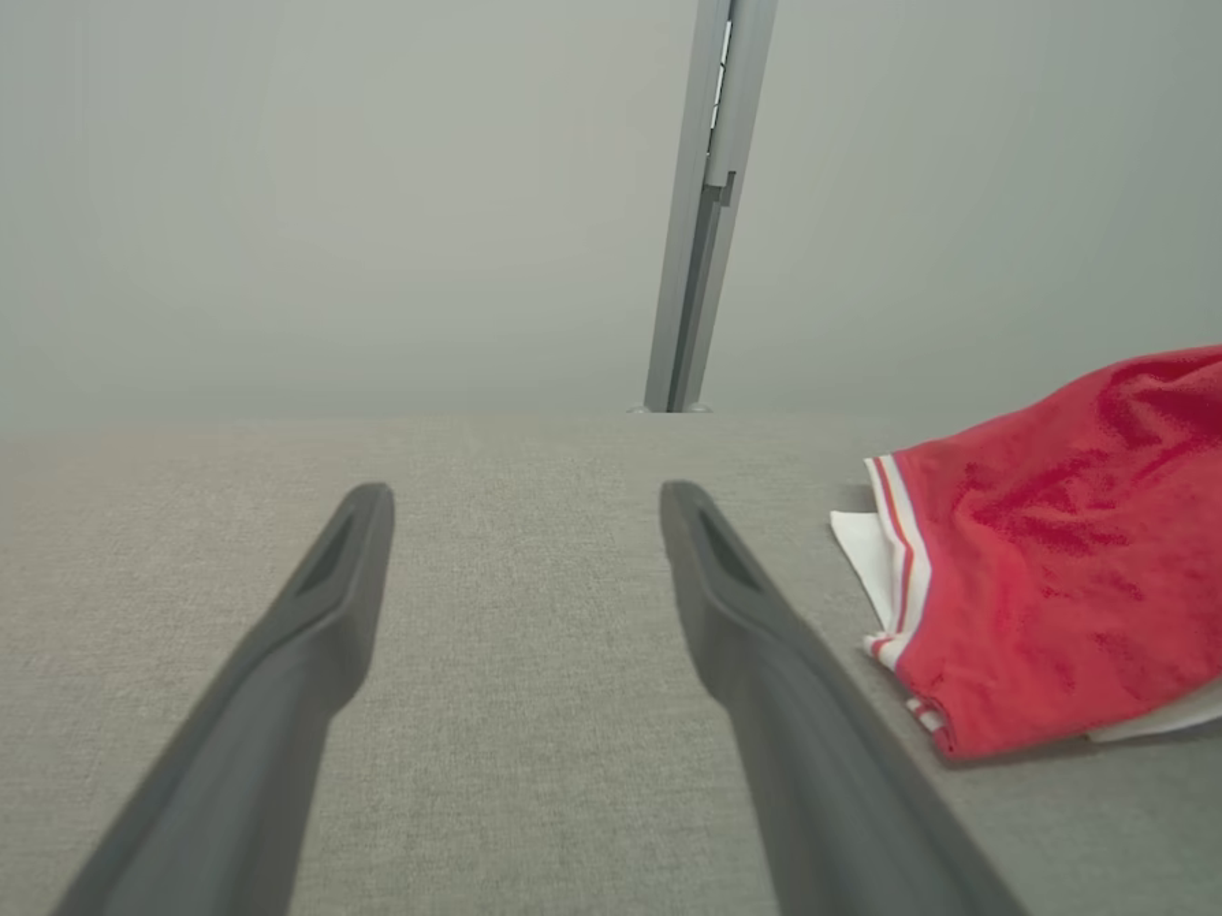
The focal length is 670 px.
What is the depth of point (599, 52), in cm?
61.4
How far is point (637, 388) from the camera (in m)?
0.782
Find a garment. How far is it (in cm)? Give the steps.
Position in the image: (1139, 533)
Endpoints: (1104, 368), (1197, 725)
Size in the image = √((1197 - 1104)² + (725 - 368)²) = 369 px
Physical size ≈ 14.0 cm
Depth = focal length · physical size / size in the image = 670 · 14.0 / 369 = 25.4 cm
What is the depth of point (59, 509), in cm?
33.5
